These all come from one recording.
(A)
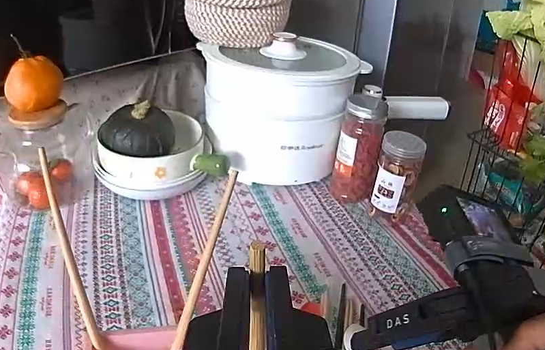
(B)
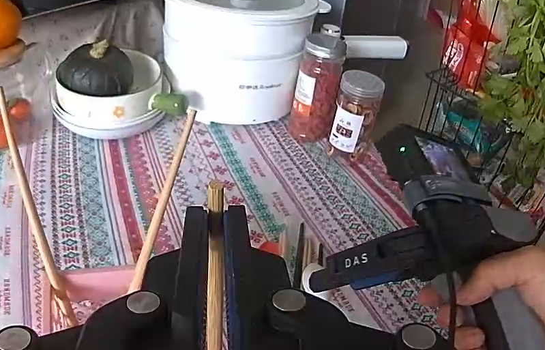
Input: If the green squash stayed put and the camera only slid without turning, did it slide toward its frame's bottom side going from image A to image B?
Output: yes
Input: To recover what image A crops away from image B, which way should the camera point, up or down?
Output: down
